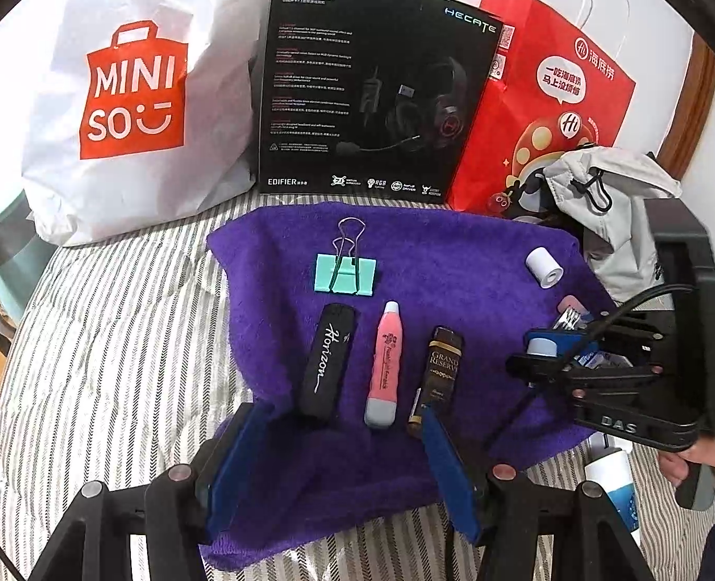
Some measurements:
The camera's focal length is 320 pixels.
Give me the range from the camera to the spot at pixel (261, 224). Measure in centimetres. 22.3
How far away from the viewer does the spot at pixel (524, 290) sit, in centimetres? 27.6
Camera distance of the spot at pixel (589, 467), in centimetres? 14.0
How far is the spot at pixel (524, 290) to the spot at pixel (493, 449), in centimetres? 16.6
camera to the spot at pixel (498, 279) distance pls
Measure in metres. 0.277
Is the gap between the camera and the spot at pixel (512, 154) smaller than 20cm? No.
